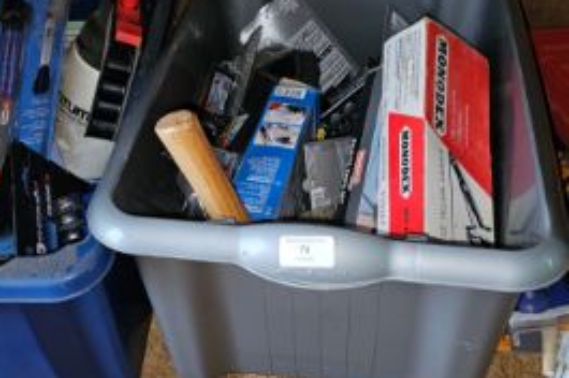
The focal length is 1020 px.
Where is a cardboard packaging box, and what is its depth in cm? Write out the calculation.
Pixel: (434, 138)
Edge pixels: (428, 18), (441, 239)
Size in pixels = sqrt((441 - 428)**2 + (239 - 18)**2) = 221 px
Physical size ~ 21.4 cm
Distance from the camera = focal length * physical size / size in pixels = 1020 * 21.4 / 221 = 98.8 cm
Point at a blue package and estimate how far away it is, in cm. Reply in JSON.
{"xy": [11, 78], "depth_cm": 107.6}
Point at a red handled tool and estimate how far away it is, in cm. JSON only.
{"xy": [123, 44], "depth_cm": 106.0}
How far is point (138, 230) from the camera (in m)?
0.86
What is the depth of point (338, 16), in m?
1.18
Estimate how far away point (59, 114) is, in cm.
105.8
